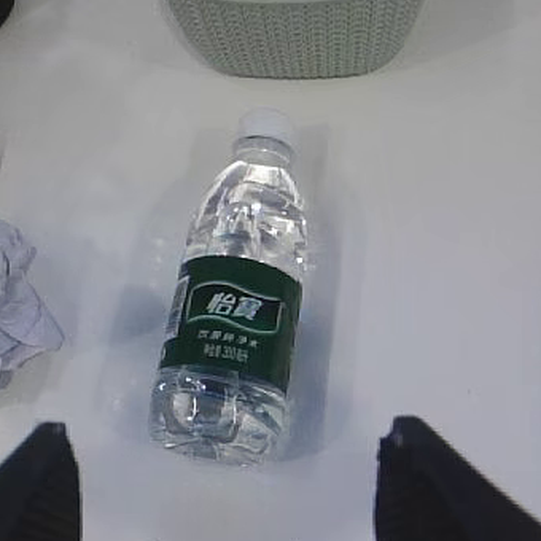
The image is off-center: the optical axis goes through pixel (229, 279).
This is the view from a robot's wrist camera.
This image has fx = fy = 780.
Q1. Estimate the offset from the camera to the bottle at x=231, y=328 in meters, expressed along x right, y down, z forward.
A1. 0.001, 0.021, 0.338

